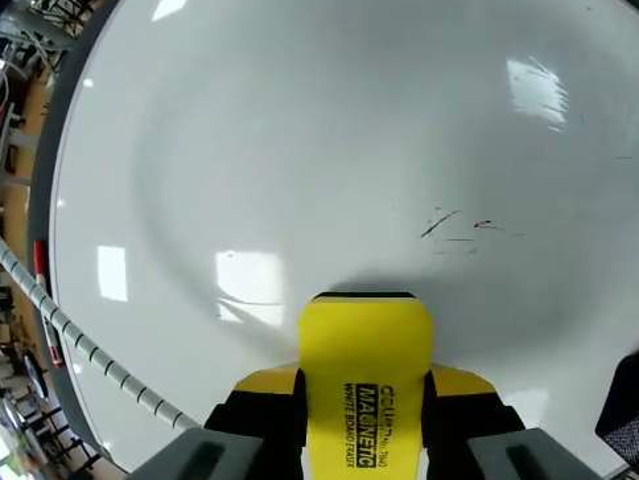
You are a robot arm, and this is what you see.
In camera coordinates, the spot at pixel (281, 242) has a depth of 13.6 cm.
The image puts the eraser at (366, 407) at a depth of 8.7 cm.
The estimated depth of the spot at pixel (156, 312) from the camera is 15.2 cm.
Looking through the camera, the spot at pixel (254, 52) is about 14.1 cm away.
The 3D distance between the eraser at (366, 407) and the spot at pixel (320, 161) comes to 11.0 cm.
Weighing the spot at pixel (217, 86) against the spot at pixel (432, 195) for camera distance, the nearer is the spot at pixel (432, 195).
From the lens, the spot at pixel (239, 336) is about 14.1 cm away.
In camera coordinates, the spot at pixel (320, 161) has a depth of 13.2 cm.
